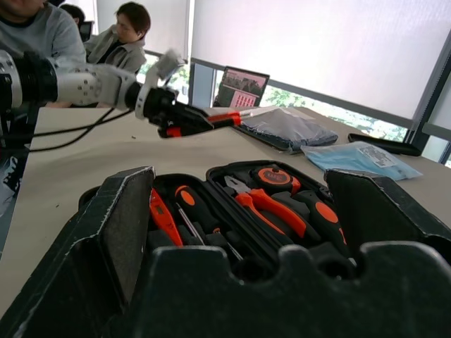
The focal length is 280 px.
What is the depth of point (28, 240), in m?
0.269
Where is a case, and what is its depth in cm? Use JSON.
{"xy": [111, 278], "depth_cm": 6.2}
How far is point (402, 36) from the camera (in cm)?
76.2
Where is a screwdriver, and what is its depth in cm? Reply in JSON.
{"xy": [162, 217], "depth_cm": 28.9}
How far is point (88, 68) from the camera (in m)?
0.373
